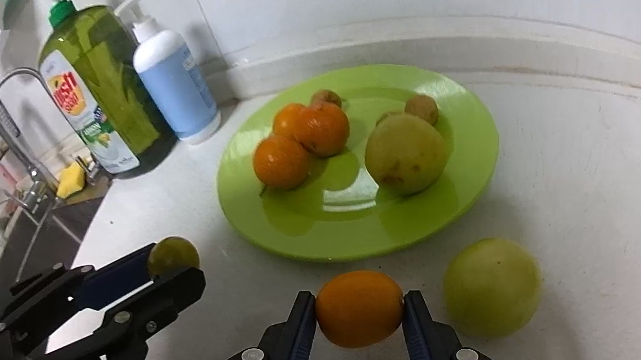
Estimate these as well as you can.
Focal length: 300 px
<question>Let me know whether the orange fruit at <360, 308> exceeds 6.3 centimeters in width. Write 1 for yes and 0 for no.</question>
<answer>0</answer>
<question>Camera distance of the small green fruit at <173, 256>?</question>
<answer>12.3 centimeters or so.</answer>
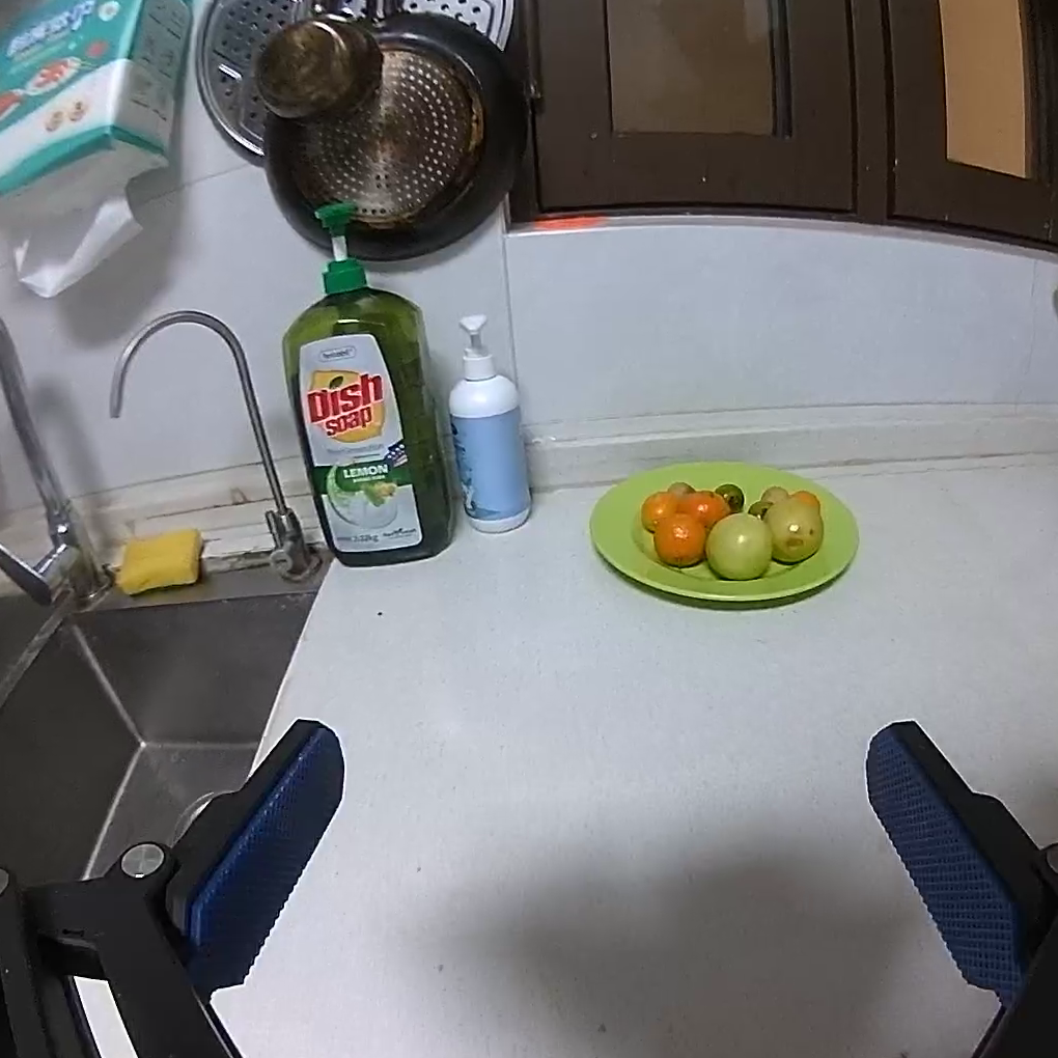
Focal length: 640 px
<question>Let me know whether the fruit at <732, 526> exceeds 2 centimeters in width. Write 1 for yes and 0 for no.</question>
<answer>1</answer>
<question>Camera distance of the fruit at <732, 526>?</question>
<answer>45.8 centimeters or so.</answer>
